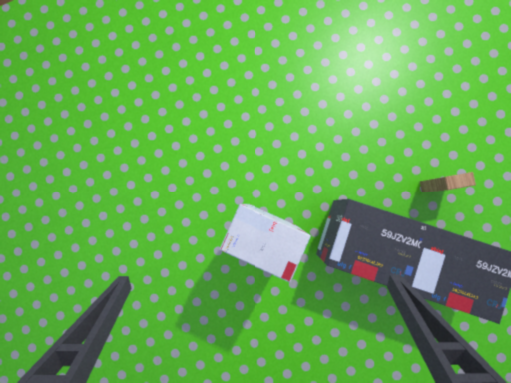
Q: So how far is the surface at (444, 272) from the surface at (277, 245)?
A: roughly 160 mm
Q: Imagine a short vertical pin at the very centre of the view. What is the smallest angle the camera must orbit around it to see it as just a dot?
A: roughly 4 deg
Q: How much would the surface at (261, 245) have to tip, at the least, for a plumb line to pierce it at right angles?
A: roughly 0 deg
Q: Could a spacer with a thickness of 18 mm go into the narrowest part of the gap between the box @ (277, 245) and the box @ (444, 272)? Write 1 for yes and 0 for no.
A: 1
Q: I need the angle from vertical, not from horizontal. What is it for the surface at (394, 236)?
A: roughly 90 deg
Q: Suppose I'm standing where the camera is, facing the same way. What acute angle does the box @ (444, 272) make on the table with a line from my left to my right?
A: roughly 18 deg
